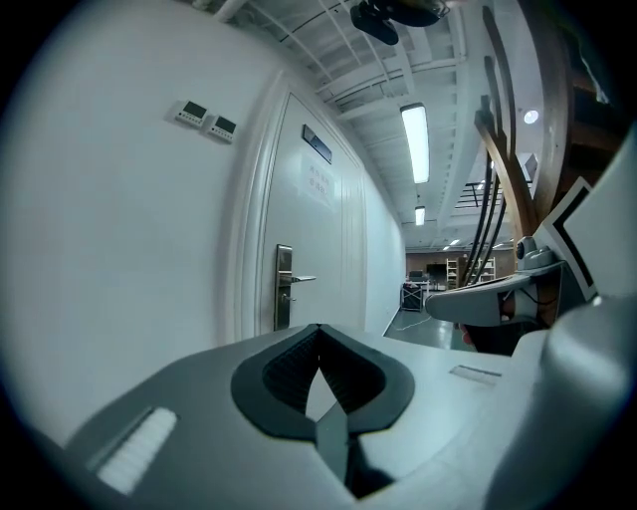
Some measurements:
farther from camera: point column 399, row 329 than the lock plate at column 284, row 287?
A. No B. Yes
B. Yes
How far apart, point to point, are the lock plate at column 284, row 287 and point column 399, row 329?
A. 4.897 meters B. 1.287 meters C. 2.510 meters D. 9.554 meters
C. 2.510 meters
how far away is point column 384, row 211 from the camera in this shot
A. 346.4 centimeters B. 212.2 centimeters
B. 212.2 centimeters
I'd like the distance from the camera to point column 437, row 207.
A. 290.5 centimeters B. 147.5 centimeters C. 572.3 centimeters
A. 290.5 centimeters
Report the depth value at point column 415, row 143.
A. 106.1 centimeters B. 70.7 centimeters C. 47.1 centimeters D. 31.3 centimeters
A. 106.1 centimeters
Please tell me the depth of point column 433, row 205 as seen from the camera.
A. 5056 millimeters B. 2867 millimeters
B. 2867 millimeters
